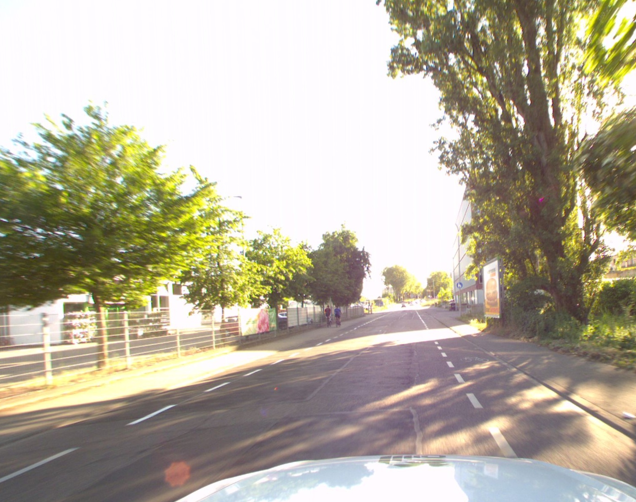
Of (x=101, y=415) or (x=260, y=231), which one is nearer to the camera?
(x=101, y=415)

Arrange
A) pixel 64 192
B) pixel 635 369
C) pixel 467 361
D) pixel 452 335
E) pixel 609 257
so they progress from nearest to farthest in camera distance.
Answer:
pixel 635 369 < pixel 467 361 < pixel 64 192 < pixel 609 257 < pixel 452 335

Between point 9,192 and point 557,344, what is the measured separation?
1454 cm

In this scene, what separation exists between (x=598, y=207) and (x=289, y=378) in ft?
23.6

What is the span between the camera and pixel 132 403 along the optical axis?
8.43 meters

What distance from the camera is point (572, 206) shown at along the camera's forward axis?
1664cm

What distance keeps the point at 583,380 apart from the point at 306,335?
2341 centimetres

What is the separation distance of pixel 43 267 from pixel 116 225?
1841 millimetres

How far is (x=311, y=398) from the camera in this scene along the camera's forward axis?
272 inches

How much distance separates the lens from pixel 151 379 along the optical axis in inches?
457

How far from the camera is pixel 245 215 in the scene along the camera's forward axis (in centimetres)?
2032

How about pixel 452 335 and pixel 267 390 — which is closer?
pixel 267 390

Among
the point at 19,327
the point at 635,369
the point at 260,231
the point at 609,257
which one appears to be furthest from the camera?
the point at 19,327

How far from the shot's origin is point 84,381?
1104 cm

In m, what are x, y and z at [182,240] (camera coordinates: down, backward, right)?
(-0.21, -12.51, -3.54)

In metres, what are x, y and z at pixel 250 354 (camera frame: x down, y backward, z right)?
(4.23, -17.45, -2.59)

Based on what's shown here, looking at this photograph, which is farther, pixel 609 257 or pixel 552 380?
pixel 609 257

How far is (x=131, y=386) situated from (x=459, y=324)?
2423 centimetres

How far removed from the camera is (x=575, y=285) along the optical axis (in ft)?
58.1

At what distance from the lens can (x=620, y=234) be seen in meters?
6.58

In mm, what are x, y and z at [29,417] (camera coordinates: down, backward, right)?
(2854, -7924, -4743)

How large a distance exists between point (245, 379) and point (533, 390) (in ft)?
21.0

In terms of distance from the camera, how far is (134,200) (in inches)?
472
